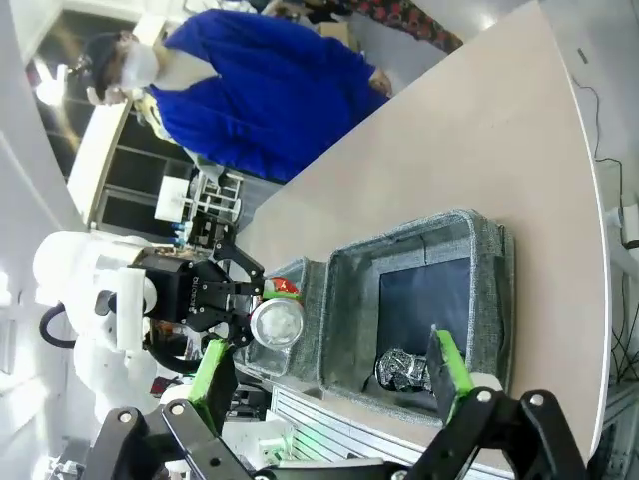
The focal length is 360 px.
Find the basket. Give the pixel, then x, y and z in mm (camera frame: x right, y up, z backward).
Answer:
(495, 260), at (184, -13, -351)

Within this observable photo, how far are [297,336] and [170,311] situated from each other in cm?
13.8

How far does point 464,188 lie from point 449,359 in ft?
1.285

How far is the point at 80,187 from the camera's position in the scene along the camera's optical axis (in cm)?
446.6

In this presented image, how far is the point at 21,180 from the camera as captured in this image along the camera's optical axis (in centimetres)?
262.6

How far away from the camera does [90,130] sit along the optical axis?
430.7cm

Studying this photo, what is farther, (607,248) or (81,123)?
(81,123)

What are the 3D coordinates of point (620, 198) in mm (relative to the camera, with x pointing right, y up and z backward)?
(980, 161, -885)

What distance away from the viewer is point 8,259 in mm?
2504

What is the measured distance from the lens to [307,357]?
1.929 feet

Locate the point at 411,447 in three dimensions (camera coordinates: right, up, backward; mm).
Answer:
(175, -381, -607)

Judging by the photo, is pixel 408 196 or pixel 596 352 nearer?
pixel 596 352

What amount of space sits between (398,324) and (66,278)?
1.481 feet

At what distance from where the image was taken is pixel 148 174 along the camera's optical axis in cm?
516.9

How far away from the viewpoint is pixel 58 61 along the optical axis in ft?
10.212

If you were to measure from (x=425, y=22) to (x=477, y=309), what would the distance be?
1641 mm

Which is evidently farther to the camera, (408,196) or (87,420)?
(87,420)

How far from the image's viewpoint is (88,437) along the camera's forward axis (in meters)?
4.083

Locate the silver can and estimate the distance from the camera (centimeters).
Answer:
(402, 369), 42.2 centimeters
